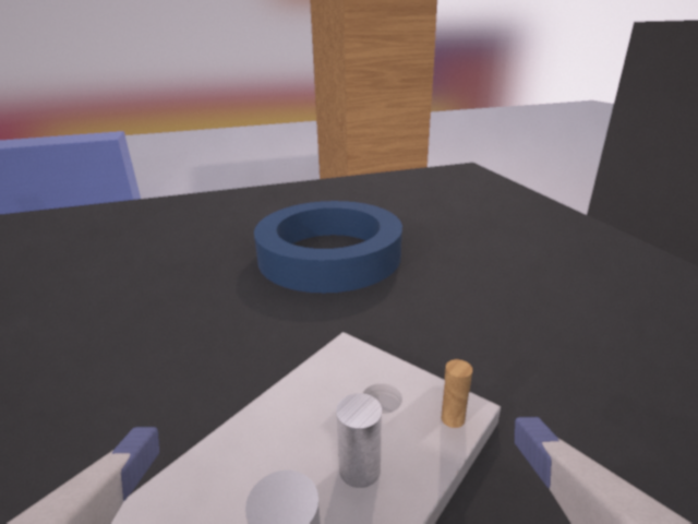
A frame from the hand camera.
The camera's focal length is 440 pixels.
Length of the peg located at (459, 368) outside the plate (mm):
26
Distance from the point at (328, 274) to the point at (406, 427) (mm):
125
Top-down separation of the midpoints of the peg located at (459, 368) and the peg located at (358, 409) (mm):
45
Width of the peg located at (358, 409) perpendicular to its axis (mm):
15
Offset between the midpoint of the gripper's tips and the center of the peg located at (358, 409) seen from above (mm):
22
